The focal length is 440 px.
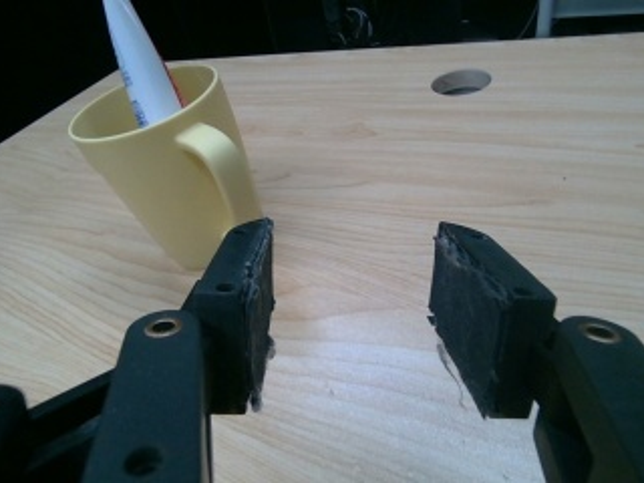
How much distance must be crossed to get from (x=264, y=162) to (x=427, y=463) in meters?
0.261

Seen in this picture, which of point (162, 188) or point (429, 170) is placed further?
point (429, 170)

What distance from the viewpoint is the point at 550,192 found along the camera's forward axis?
0.839 feet

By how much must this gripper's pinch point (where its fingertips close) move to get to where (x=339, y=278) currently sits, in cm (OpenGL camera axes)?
(0.2, -1.4, -13.2)

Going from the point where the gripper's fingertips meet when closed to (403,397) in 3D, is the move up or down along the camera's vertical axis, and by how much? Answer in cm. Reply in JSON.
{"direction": "down", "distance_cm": 6.0}

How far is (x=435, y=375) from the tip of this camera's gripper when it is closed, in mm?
102

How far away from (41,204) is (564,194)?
1.410 ft

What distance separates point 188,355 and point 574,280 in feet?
0.659

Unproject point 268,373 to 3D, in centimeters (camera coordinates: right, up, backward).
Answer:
(-2.6, -6.3, -21.0)

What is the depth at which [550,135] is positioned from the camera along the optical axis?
0.295 m

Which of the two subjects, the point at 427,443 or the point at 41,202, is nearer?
the point at 427,443

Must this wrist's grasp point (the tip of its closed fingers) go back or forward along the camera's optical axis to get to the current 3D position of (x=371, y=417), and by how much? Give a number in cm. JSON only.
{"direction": "forward", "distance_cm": 7.0}

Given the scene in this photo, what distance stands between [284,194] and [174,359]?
0.262 meters

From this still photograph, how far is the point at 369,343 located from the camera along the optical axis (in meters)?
0.210

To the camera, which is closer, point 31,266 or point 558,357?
point 558,357

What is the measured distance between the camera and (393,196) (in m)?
0.287

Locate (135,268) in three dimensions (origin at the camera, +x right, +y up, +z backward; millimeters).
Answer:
(-127, -18, -295)

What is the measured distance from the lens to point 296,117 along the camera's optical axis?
406 millimetres

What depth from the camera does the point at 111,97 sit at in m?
0.262

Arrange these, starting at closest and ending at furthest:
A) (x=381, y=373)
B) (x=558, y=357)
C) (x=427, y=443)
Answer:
1. (x=558, y=357)
2. (x=427, y=443)
3. (x=381, y=373)

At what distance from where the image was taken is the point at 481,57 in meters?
0.407

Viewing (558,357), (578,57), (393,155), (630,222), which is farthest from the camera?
(578,57)

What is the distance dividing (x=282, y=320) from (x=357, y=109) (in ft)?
0.752

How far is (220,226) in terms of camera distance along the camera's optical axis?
0.837ft

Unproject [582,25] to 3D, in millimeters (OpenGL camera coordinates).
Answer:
(1010, 839, -1693)

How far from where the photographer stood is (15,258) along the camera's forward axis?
0.345m

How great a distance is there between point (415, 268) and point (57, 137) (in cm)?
48.9
